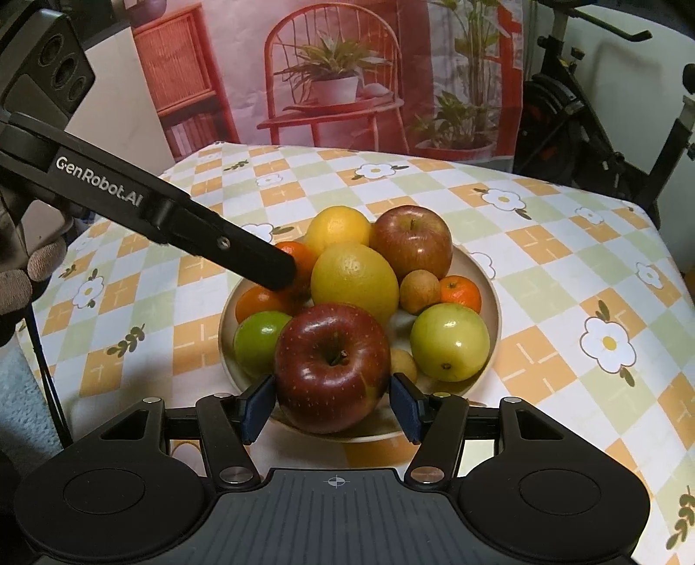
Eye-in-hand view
the red apple at (331, 352) width (real) (centimetres) = 4.7
direct distance the red apple at (331, 352)–the exercise bike at (563, 144) (centimetres) = 126.4
the red apple at (331, 352) camera depth (centimetres) = 13.2
